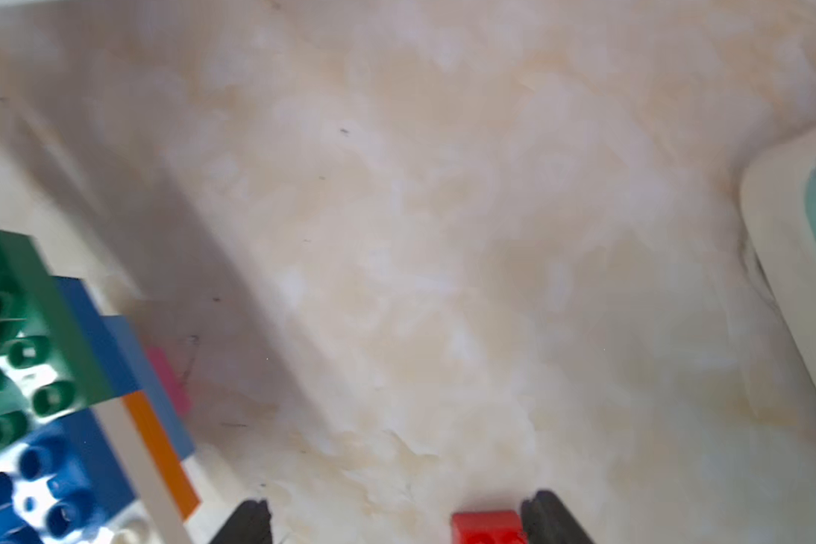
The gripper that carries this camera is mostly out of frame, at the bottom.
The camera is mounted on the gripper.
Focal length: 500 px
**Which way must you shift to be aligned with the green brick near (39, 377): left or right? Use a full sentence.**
To reach the green brick near (39, 377), the hand has to go left.

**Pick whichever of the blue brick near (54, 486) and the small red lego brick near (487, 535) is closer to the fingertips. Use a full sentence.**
Among the blue brick near (54, 486) and the small red lego brick near (487, 535), the end effector's fingertips are closer to the blue brick.

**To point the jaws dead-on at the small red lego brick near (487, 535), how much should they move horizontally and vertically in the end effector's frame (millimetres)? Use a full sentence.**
The alignment correction needed for the small red lego brick near (487, 535) in the end effector's frame is 38 mm right and 121 mm down.

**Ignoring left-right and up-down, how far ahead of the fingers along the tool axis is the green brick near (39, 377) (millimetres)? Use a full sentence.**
The approach depth from the fingertips to the green brick near (39, 377) is about 61 mm.

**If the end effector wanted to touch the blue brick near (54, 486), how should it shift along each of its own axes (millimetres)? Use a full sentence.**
The fingertips will meet the blue brick near (54, 486) after a gripper-frame move of 99 mm left, 33 mm down and 35 mm forward.

